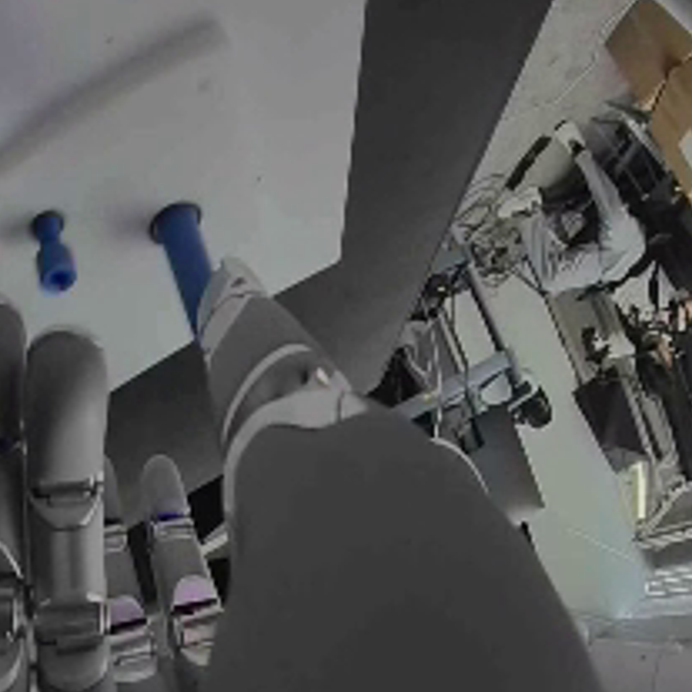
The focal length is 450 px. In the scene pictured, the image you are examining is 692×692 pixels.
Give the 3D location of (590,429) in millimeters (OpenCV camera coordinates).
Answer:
(1881, 413, 3204)

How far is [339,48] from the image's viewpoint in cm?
15.8

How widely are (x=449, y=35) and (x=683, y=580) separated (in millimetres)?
3961

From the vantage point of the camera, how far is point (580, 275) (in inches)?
97.18

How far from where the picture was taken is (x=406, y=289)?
0.40 meters

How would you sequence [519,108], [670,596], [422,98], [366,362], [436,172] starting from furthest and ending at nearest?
[670,596]
[519,108]
[366,362]
[436,172]
[422,98]

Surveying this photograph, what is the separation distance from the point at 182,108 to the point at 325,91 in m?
0.06

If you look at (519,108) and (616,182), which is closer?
(519,108)

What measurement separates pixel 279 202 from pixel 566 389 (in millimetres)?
3513

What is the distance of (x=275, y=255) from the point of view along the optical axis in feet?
0.80

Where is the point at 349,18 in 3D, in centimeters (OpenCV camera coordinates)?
(0.4, -9.3, 15.0)

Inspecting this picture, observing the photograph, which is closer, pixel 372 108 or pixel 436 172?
pixel 372 108

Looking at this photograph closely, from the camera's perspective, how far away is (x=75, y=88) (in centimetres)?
10.8

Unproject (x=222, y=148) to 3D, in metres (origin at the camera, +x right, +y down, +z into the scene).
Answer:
(-0.042, -0.059, 0.159)

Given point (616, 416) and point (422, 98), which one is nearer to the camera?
point (422, 98)

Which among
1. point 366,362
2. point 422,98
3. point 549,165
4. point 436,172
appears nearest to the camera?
point 422,98

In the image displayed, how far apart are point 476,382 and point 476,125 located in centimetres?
130.0

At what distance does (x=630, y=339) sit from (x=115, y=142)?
297.4cm

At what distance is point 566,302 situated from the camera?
9.950 ft

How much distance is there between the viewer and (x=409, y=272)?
376mm

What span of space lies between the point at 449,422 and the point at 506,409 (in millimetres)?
216

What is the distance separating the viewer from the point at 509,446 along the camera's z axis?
1.51m

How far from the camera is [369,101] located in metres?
0.19
